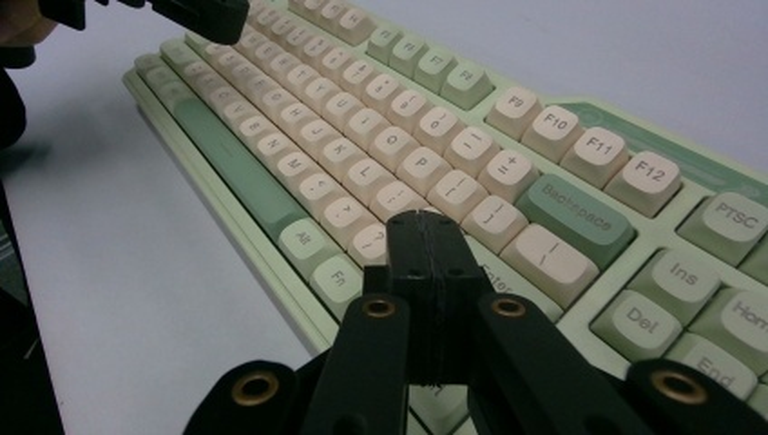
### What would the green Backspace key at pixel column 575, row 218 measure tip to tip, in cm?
3.6 centimetres

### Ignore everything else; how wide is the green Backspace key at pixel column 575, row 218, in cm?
1.8 centimetres

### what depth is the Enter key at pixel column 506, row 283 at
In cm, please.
12.7 centimetres

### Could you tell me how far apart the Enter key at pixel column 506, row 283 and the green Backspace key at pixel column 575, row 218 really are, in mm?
33 millimetres

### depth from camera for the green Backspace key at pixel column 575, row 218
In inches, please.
5.2 inches

